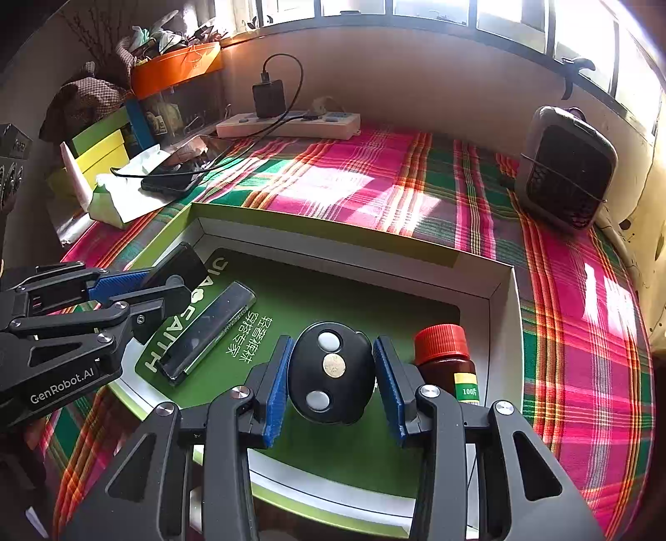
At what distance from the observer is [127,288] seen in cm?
12.2

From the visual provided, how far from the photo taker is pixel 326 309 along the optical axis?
156 mm

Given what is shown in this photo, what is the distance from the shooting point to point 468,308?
0.151 meters

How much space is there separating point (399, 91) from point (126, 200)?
1.464ft

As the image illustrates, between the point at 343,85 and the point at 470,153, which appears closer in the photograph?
the point at 470,153

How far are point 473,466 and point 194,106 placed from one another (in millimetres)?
707

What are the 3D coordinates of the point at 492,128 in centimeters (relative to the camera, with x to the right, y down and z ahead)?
(27.4, -25.7, 31.5)

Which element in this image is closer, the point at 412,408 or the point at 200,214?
the point at 412,408

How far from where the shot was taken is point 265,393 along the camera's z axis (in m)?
0.077

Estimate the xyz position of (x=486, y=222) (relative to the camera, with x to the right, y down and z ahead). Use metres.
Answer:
(0.152, -0.056, 0.213)

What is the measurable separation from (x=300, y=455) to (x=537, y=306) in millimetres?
194

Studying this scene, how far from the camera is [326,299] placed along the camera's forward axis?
161 millimetres

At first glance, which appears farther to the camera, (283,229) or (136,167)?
(136,167)

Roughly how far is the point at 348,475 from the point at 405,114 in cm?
49.4

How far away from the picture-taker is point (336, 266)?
0.175 metres

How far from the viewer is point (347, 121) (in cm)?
33.0

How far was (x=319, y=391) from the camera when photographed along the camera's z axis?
98 millimetres

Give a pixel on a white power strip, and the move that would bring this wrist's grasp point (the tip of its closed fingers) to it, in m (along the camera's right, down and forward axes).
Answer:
(291, 125), offset (-0.062, -0.275, 0.214)
